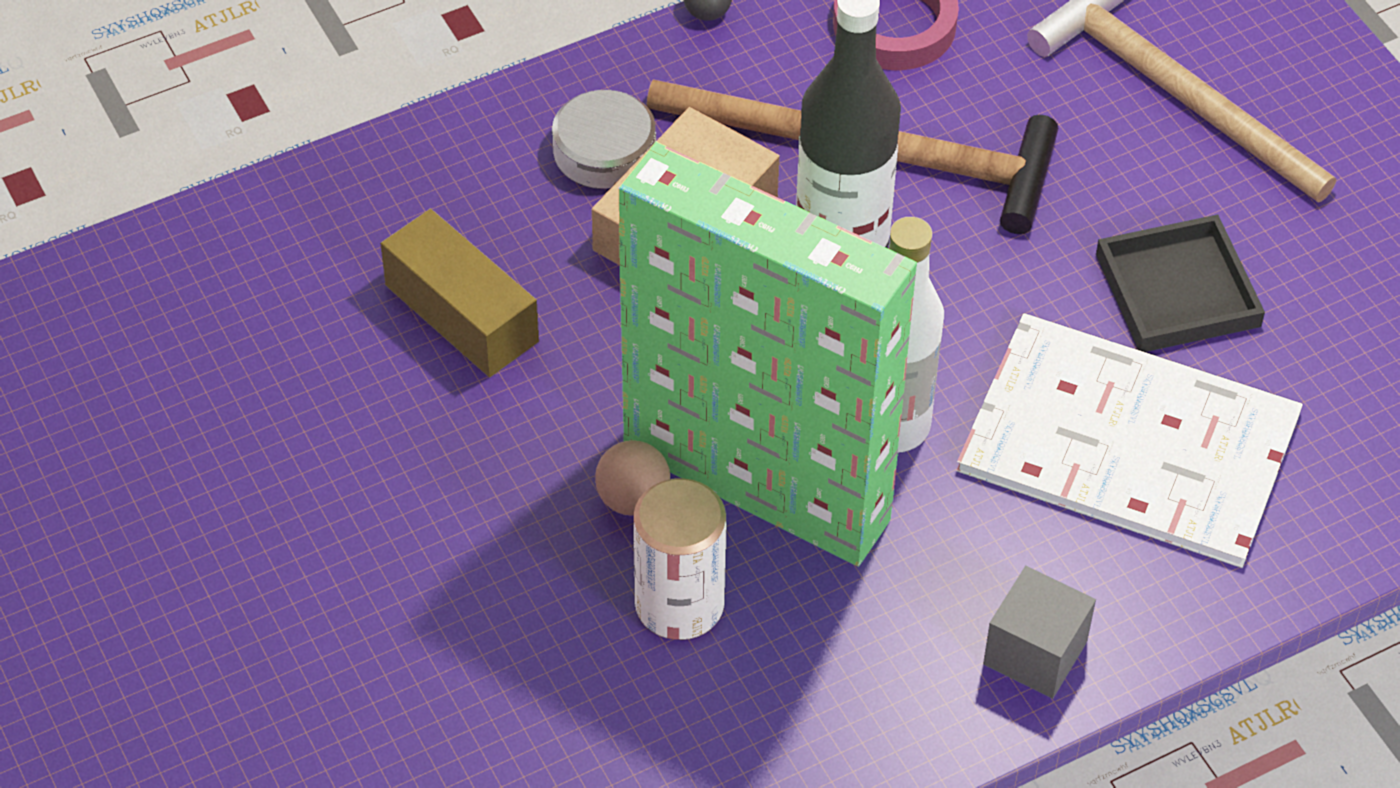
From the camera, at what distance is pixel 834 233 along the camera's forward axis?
2.10m

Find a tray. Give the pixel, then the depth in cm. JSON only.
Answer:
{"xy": [1179, 283], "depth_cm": 247.0}

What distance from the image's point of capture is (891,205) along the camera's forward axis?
2.41m

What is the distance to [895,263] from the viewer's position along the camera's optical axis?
208.2cm

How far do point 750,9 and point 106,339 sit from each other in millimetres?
629

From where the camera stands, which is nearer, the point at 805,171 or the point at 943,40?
the point at 805,171

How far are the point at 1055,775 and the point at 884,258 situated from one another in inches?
41.04

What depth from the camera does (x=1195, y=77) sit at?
8.445 ft

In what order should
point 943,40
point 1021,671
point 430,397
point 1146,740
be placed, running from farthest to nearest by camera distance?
1. point 1146,740
2. point 943,40
3. point 430,397
4. point 1021,671

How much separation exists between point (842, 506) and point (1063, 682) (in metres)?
0.21

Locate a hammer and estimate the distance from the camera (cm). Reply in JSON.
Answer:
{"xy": [911, 146], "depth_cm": 252.7}

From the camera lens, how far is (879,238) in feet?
7.95

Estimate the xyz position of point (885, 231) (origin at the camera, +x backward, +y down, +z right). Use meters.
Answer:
(-2.425, -0.129, 0.147)

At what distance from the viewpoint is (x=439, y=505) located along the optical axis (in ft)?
7.68

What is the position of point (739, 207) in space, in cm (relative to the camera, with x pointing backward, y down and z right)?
(-211.0, -12.8, 2.7)

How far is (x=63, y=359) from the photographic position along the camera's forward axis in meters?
2.42

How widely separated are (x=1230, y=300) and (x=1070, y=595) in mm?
357

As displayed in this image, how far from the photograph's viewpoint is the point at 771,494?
2302 mm

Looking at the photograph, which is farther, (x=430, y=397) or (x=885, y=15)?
(x=885, y=15)
